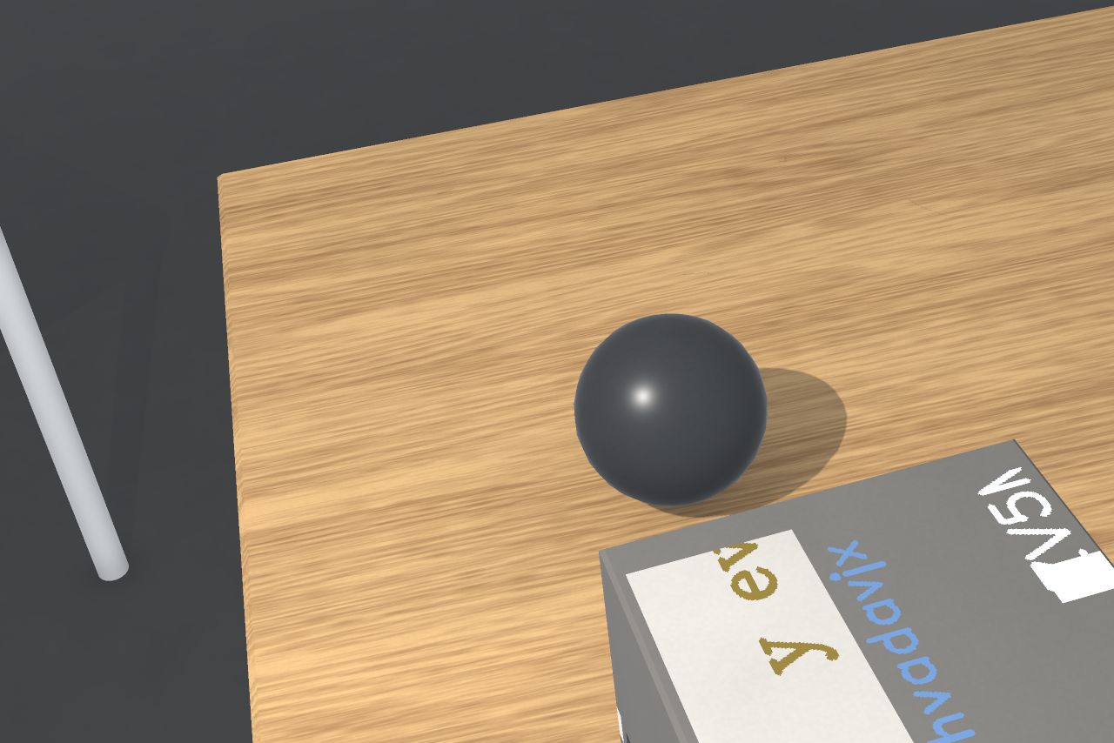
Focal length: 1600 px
Would you say the spot at pixel <642, 631> or the ball located at <670, 410> is farther from the camera? The ball located at <670, 410> sits farther back.
Would you say the spot at pixel <1029, 312> or the spot at pixel <771, 583> is farther from the camera? The spot at pixel <1029, 312> sits farther back.
Would you say the spot at pixel <884, 475> or the spot at pixel <754, 182> is farther from the camera? The spot at pixel <754, 182> sits farther back.
